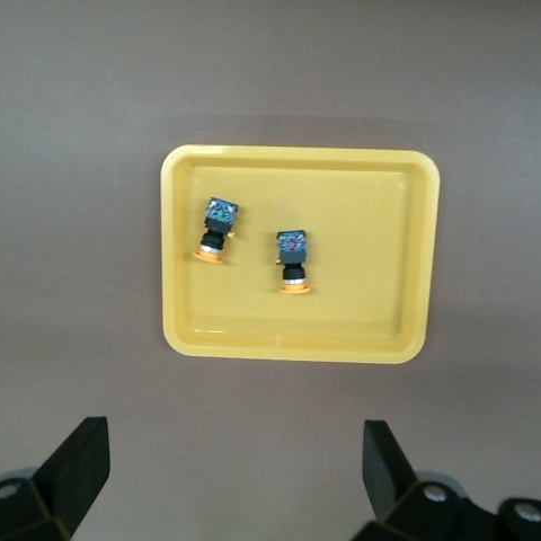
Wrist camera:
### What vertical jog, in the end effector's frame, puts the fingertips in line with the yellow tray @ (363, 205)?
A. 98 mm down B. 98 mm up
B

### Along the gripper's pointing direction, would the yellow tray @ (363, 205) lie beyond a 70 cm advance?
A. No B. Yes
A

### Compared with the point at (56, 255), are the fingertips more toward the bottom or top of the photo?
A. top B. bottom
B

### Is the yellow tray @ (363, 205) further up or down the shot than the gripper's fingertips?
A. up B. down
A

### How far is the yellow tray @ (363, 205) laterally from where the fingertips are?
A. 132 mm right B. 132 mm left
A

